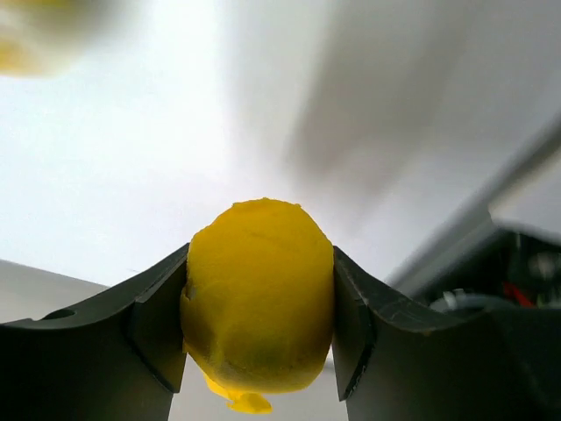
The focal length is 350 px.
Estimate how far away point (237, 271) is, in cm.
10.6
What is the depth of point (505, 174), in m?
0.185
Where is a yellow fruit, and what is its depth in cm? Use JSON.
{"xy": [257, 303], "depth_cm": 10.1}
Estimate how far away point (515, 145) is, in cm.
16.9
